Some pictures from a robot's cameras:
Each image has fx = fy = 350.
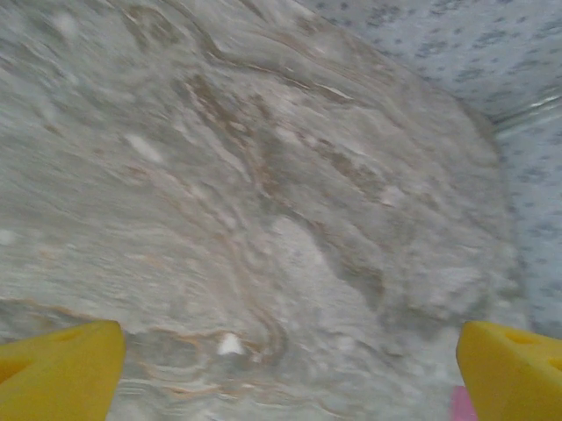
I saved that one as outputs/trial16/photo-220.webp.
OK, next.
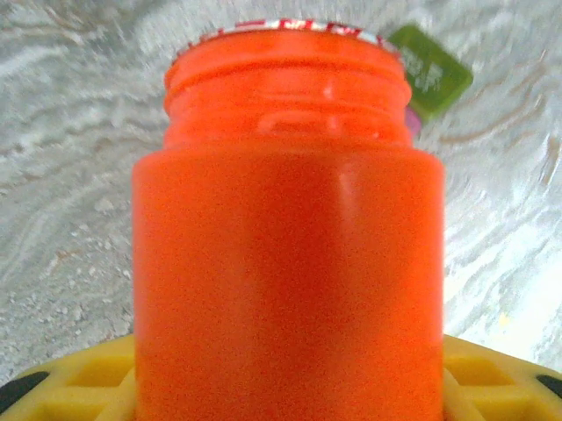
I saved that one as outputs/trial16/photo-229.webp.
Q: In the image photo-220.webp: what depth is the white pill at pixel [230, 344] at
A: Approx. 28.8 cm.
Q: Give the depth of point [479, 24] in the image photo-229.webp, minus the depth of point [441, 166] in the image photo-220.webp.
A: -38.4 cm.
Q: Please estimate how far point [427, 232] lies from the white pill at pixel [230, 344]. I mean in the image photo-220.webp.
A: Approx. 33.0 cm.
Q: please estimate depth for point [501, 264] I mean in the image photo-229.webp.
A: Approx. 15.5 cm.
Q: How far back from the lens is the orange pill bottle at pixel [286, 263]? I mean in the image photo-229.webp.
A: Approx. 4.9 cm.
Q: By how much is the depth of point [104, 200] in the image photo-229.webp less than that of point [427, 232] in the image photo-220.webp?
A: 30.7 cm.
